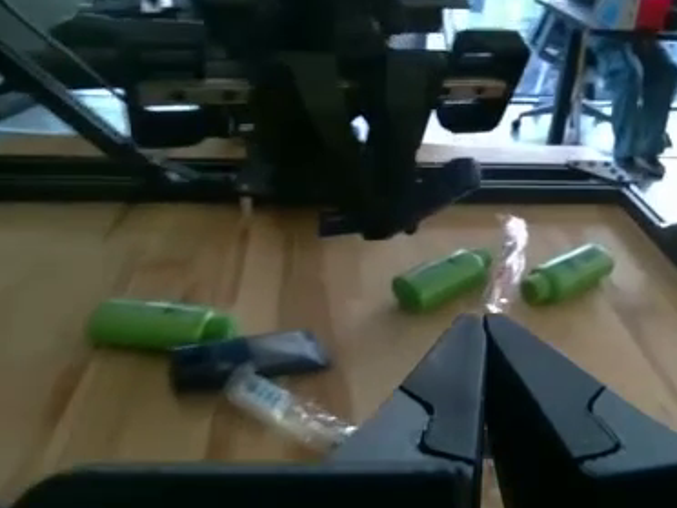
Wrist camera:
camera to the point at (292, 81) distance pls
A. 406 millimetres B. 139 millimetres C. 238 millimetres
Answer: C.
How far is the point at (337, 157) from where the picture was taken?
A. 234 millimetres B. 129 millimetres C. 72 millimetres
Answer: A.
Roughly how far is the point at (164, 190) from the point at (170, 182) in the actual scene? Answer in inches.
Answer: 0.4 inches
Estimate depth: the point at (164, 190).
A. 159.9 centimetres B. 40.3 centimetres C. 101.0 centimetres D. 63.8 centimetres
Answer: D.
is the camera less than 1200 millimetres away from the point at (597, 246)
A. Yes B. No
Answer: A.
